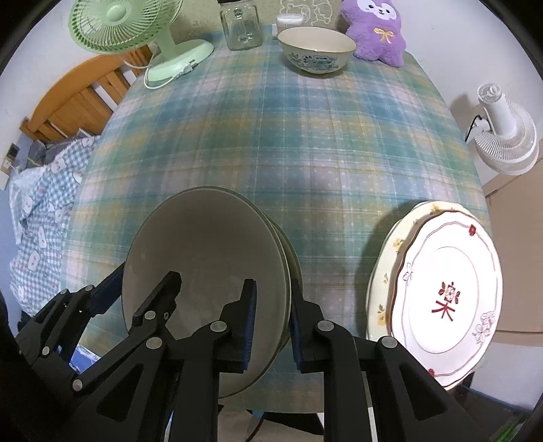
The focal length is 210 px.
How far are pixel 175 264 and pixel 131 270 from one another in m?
0.04

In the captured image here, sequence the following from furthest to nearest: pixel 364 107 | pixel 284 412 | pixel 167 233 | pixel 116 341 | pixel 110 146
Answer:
pixel 110 146, pixel 364 107, pixel 116 341, pixel 284 412, pixel 167 233

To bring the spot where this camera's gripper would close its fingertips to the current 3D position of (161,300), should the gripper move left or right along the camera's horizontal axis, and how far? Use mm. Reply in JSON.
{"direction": "left", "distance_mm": 66}

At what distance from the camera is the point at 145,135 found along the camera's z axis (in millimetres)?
264

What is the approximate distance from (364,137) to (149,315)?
0.28 meters

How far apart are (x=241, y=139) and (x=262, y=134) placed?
27 millimetres

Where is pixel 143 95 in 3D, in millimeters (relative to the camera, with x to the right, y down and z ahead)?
(-260, -281, 300)

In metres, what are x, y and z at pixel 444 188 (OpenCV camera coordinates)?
(0.235, -0.060, 0.205)

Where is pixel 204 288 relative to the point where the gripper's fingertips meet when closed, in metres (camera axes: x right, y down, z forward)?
(-0.050, 0.004, 0.016)

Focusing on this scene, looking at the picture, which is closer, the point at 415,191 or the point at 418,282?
the point at 418,282

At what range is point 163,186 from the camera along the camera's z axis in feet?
0.77

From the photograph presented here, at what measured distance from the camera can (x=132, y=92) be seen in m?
0.31

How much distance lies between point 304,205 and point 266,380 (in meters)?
0.18

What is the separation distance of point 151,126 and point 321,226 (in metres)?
0.30

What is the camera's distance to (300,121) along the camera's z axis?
24.3 centimetres

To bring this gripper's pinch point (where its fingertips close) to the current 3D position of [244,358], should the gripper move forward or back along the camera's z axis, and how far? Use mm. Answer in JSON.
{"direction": "back", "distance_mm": 65}

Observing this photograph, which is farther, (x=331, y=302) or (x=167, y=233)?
(x=331, y=302)

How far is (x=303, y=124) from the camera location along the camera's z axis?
0.24 metres

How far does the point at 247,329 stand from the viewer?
0.249ft

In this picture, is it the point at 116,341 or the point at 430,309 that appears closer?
the point at 430,309

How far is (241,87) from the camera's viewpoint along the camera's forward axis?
27.1 cm

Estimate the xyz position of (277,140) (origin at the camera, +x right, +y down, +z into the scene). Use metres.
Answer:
(0.009, -0.113, 0.237)

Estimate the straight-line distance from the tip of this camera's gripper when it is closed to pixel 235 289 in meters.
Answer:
0.03

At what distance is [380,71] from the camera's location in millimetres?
270

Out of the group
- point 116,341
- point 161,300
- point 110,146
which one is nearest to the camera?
point 161,300

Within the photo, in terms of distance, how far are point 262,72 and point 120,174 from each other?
283 mm

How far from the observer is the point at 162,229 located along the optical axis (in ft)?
0.43
